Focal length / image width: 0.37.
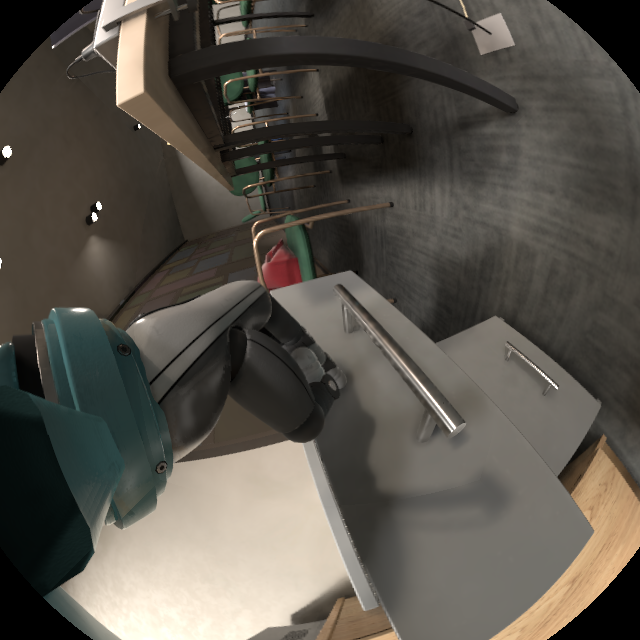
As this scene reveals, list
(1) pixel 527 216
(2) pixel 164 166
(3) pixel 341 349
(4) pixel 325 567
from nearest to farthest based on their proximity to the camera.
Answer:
(3) pixel 341 349 → (1) pixel 527 216 → (4) pixel 325 567 → (2) pixel 164 166

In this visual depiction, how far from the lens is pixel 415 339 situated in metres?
0.208

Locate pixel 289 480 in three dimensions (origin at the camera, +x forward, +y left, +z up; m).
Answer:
(0.775, 0.120, -0.629)

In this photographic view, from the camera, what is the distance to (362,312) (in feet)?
0.586

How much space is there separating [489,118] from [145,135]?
723.9 cm

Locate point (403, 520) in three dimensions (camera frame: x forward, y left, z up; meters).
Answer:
(0.088, -0.044, -0.106)

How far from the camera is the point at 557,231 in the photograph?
0.321 meters

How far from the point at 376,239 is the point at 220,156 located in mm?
908

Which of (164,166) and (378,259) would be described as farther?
(164,166)

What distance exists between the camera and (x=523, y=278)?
0.469m

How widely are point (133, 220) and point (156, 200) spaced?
167.4 centimetres

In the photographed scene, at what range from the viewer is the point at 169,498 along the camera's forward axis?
67.9 cm

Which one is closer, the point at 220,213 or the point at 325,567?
the point at 325,567

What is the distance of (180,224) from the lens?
6224 millimetres

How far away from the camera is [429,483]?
10.2 centimetres

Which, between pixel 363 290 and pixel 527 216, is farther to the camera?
pixel 527 216

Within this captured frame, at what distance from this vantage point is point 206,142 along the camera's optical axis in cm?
41.6

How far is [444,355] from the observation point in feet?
0.604

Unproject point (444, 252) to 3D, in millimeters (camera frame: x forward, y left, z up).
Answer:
(769, -461, 250)

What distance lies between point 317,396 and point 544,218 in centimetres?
65.0

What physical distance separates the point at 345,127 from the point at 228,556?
5.055 ft

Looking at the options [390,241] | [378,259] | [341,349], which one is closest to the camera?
[341,349]

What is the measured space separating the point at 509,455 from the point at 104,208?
4.577 metres
